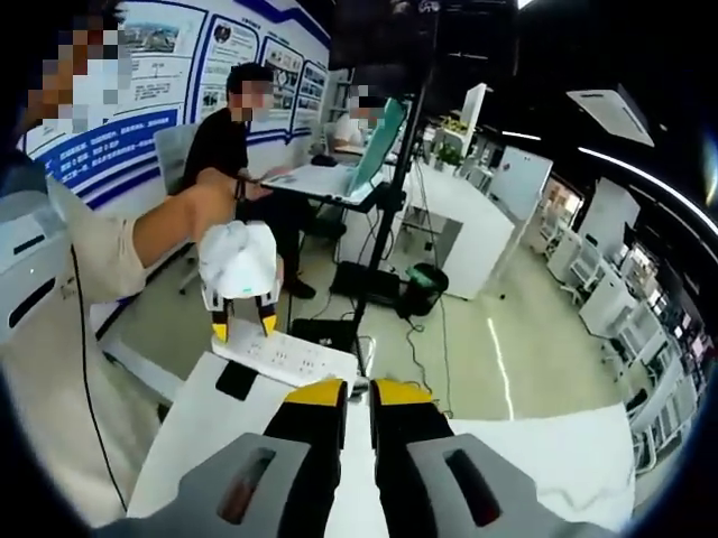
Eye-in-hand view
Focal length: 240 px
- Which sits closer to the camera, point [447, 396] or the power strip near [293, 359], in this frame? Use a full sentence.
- Between point [447, 396] and the power strip near [293, 359], the one that comes first in depth is the power strip near [293, 359].
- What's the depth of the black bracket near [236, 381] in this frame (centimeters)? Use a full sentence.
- In camera coordinates, the black bracket near [236, 381] has a depth of 27.7 centimetres.
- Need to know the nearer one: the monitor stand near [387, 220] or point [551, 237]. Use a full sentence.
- Between the monitor stand near [387, 220] and point [551, 237], the one more in the foreground is the monitor stand near [387, 220].
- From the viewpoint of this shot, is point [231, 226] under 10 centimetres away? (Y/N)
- N
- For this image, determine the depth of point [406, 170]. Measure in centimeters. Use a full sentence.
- The z-distance from the camera to point [406, 170] is 62.0 centimetres.
